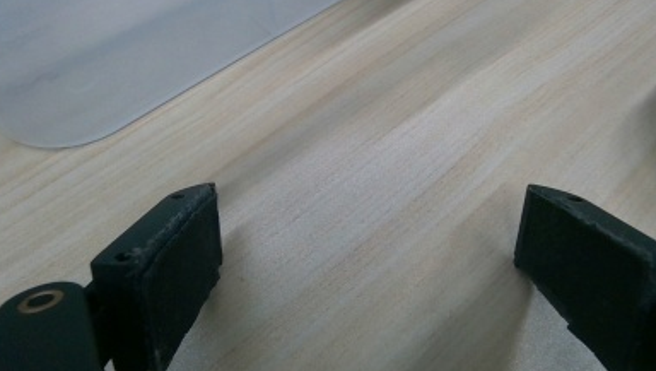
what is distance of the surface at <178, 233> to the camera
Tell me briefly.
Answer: Roughly 7.1 cm from the viewpoint.
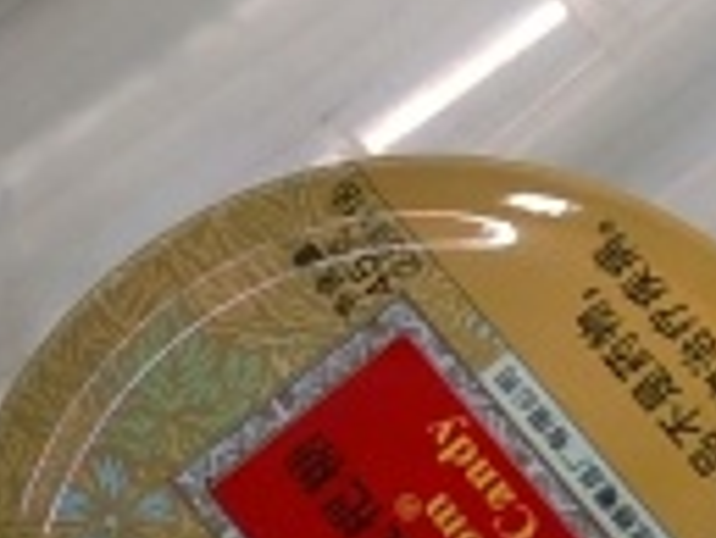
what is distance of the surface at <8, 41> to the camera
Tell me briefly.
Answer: Roughly 23.3 cm from the viewpoint.
